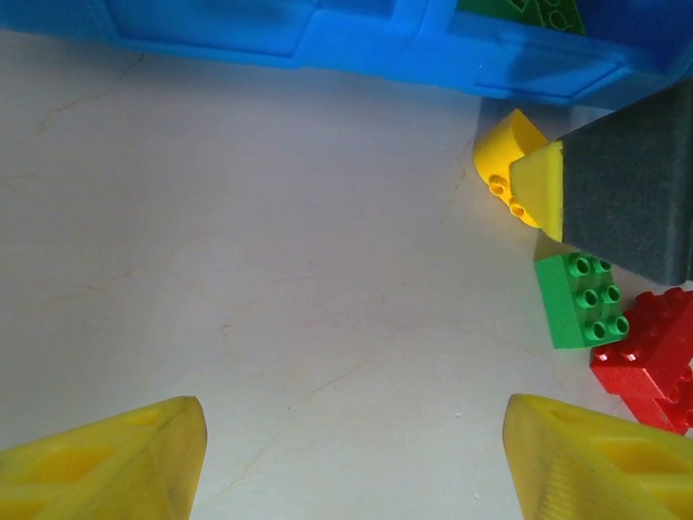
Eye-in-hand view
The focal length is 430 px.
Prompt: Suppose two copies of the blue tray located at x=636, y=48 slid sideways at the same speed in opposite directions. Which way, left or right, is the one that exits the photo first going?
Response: Right.

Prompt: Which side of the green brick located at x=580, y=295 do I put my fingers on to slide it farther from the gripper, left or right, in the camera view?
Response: Left.

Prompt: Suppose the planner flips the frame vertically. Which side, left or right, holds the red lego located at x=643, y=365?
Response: Right.

